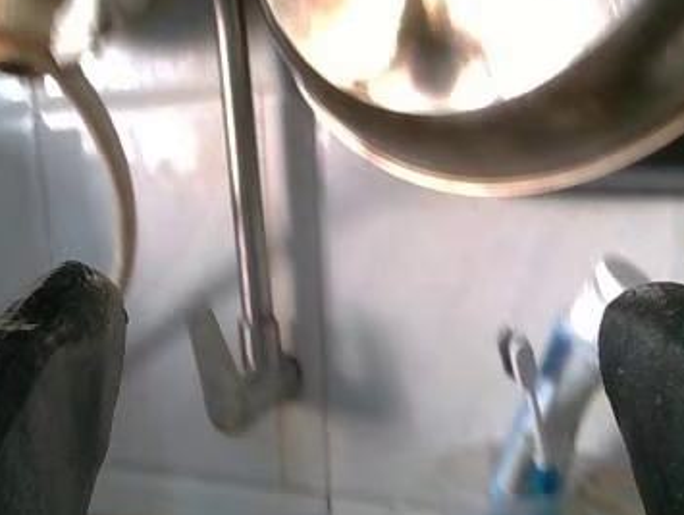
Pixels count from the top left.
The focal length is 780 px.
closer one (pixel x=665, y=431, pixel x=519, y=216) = pixel x=665, y=431
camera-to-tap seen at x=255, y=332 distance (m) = 0.420
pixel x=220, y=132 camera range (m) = 0.450
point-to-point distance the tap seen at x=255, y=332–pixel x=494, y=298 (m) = 0.129
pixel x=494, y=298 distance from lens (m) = 0.412
